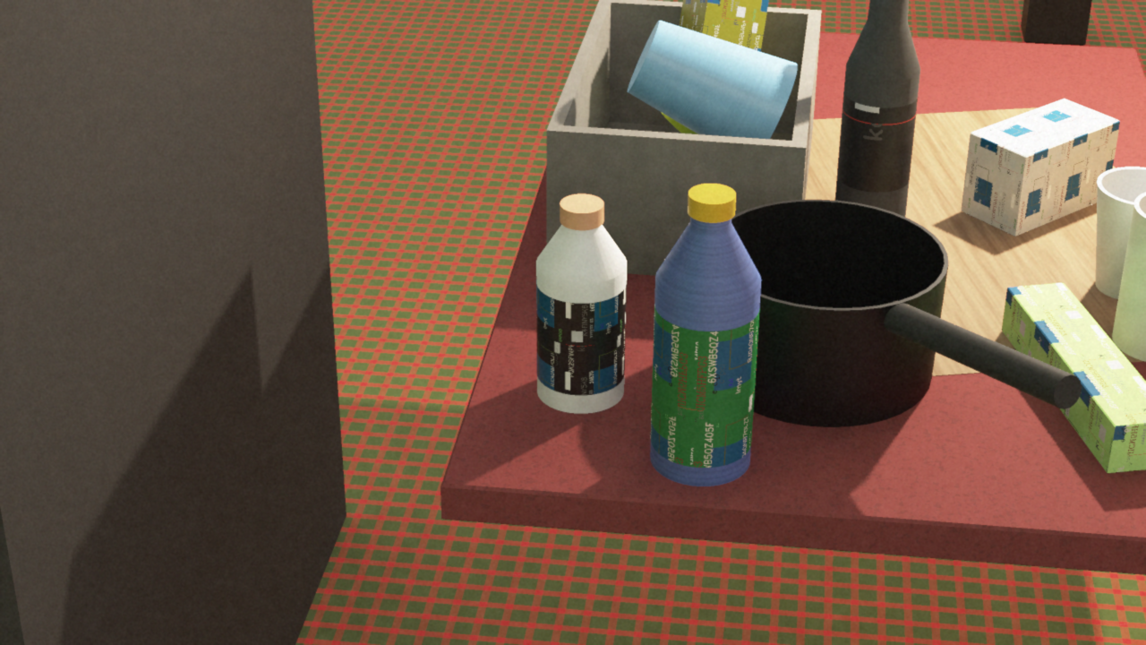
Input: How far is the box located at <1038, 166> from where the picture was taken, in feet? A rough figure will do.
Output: 5 ft
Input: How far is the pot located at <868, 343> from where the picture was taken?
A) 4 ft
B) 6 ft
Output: A) 4 ft
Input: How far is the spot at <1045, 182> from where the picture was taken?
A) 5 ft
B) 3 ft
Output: A) 5 ft
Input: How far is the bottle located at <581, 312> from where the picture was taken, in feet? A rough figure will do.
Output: 4 ft
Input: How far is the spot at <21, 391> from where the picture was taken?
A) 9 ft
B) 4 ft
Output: B) 4 ft
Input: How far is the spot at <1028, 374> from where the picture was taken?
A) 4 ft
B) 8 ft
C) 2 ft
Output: A) 4 ft
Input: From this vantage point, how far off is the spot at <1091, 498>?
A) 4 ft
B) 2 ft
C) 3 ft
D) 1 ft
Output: A) 4 ft
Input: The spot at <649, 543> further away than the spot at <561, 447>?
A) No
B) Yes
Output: B) Yes
